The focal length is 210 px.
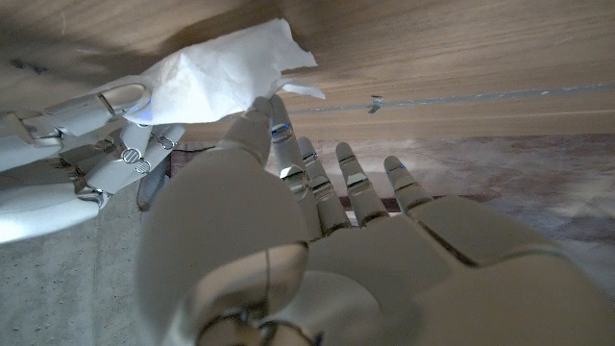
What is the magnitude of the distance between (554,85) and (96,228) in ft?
3.330

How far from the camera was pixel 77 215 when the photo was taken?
0.174 m

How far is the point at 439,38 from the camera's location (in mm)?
146

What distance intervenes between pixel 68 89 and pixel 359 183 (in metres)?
0.377

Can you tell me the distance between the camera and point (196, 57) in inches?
5.36

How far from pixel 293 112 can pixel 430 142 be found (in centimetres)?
34.5

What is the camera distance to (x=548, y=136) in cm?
42.1

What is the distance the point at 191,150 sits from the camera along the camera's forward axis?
80.1 centimetres

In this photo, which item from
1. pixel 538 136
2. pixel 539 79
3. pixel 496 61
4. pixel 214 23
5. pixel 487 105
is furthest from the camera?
pixel 538 136

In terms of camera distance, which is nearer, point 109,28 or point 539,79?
point 109,28

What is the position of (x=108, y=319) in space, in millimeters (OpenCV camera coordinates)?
(-634, 422, 696)

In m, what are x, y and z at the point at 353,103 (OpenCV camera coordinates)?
(0.066, -0.091, 0.280)

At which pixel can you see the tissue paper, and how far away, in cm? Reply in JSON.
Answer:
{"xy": [216, 82], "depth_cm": 14.0}

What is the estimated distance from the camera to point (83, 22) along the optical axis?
0.471ft

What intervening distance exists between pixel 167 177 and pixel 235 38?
0.812 meters

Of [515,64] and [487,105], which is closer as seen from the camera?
[515,64]

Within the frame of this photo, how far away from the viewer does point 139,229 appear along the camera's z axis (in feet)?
2.545

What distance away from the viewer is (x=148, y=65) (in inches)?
7.89
